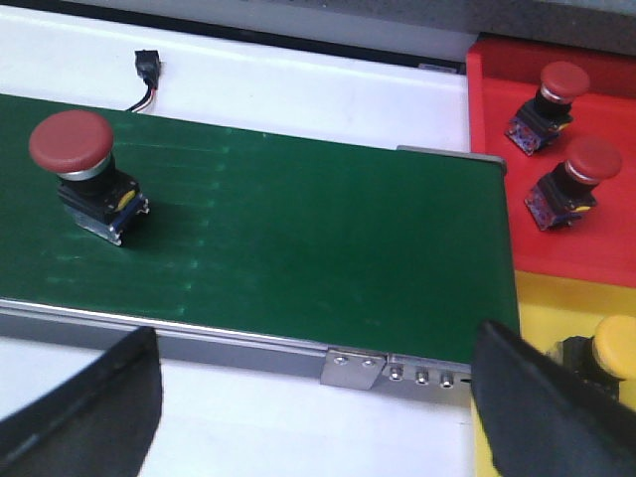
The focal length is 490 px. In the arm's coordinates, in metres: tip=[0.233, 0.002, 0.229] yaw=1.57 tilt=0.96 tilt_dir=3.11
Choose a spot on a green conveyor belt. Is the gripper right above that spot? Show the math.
Green conveyor belt: at (281, 236)
Spot straight below the gripper: (313, 466)
Gap right in the picture ≈ -0.019 m
Gap up in the picture ≈ 0.128 m
Picture right, in the arm's axes = (cos(yaw), sin(yaw)) = (cos(1.57), sin(1.57)) = (0.001, 1.000)
Picture up, in the arm's axes = (-sin(yaw), cos(yaw)) = (-1.000, 0.001)
Move = gap right × picture right + gap up × picture up = -0.019 × (0.001, 1.000) + 0.128 × (-1.000, 0.001) = (-0.128, -0.019) m
Goal = tip + move = (0.233, 0.002) + (-0.128, -0.019) = (0.105, -0.017) m
Distance to move = √((-0.128)² + (-0.019)²) = 0.129 m
Lined up (within 0.02 m)? 0.129 ≥ 0.02, so no
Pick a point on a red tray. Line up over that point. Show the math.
Red tray: at (594, 250)
Spot straight below the gripper: (313, 466)
Gap right in the picture ≈ 0.226 m
Gap up in the picture ≈ 0.166 m
Picture right, in the arm's axes = (cos(yaw), sin(yaw)) = (cos(1.57), sin(1.57)) = (0.001, 1.000)
Picture up, in the arm's axes = (-sin(yaw), cos(yaw)) = (-1.000, 0.001)
Move = gap right × picture right + gap up × picture up = 0.226 × (0.001, 1.000) + 0.166 × (-1.000, 0.001) = (-0.166, 0.226) m
Goal = tip + move = (0.233, 0.002) + (-0.166, 0.226) = (0.067, 0.228) m
Distance to move = √((-0.166)² + 0.226²) = 0.280 m
Lined up before the move (within 0.02 m)? 0.280 ≥ 0.02, so no
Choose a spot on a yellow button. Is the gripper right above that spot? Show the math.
Yellow button: at (614, 337)
Spot straight below the gripper: (313, 466)
Gap right in the picture ≈ 0.168 m
Gap up in the picture ≈ 0.064 m
Picture right, in the arm's axes = (cos(yaw), sin(yaw)) = (cos(1.57), sin(1.57)) = (0.001, 1.000)
Picture up, in the arm's axes = (-sin(yaw), cos(yaw)) = (-1.000, 0.001)
Move = gap right × picture right + gap up × picture up = 0.168 × (0.001, 1.000) + 0.064 × (-1.000, 0.001) = (-0.064, 0.168) m
Goal = tip + move = (0.233, 0.002) + (-0.064, 0.168) = (0.169, 0.170) m
Distance to move = √((-0.064)² + 0.168²) = 0.180 m
Lined up (within 0.02 m)? 0.180 ≥ 0.02, so no
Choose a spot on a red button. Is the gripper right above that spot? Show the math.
Red button: at (72, 141)
Spot straight below the gripper: (313, 466)
Gap right in the picture ≈ -0.120 m
Gap up in the picture ≈ 0.133 m
Picture right, in the arm's axes = (cos(yaw), sin(yaw)) = (cos(1.57), sin(1.57)) = (0.001, 1.000)
Picture up, in the arm's axes = (-sin(yaw), cos(yaw)) = (-1.000, 0.001)
Move = gap right × picture right + gap up × picture up = -0.120 × (0.001, 1.000) + 0.133 × (-1.000, 0.001) = (-0.133, -0.120) m
Goal = tip + move = (0.233, 0.002) + (-0.133, -0.120) = (0.100, -0.118) m
Distance to move = √((-0.133)² + (-0.120)²) = 0.179 m
Lined up (within 0.02 m)? 0.179 ≥ 0.02, so no
